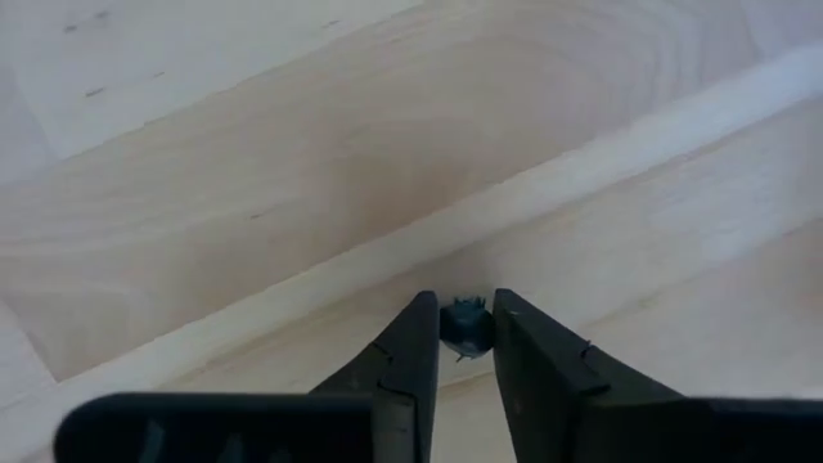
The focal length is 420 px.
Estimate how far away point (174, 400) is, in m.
0.035
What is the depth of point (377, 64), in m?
0.100
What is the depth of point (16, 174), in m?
0.092
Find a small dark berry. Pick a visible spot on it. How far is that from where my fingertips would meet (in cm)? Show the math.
Where the fingertips would meet: at (454, 308), depth ≈ 11.0 cm
Small dark berry: at (466, 327), depth ≈ 9.5 cm
Forward = object depth - fingertip depth = 9.5 - 11.0 = -1.5 cm
Right of the fingertips ≈ 0.1 cm
Down from the fingertips ≈ 0.2 cm
Straight-line distance = √(forward² + right² + down²) = √((-1.5)² + 0.1² + 0.2²) = 1.5 cm
